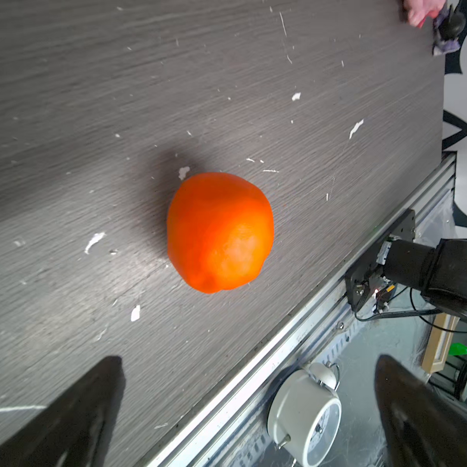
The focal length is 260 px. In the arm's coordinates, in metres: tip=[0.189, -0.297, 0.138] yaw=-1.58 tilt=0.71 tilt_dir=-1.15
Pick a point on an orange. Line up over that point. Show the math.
Orange: at (221, 219)
Spot straight below the gripper: (138, 271)
Error right in the picture ≈ 0.029 m
Error up in the picture ≈ 0.042 m
Picture right, in the arm's axes = (cos(yaw), sin(yaw)) = (cos(-1.58), sin(-1.58)) = (-0.009, -1.000)
Picture up, in the arm's axes = (-sin(yaw), cos(yaw)) = (1.000, -0.009)
Move = error right * picture right + error up * picture up = 0.029 * (-0.009, -1.000) + 0.042 * (1.000, -0.009) = (0.042, -0.029) m
Goal = tip + move = (0.189, -0.297) + (0.042, -0.029) = (0.231, -0.326) m
Distance to move = sqrt(0.042^2 + (-0.029)^2) = 0.051 m
Already lined up (within 0.02 m)? 0.051 >= 0.02, so no
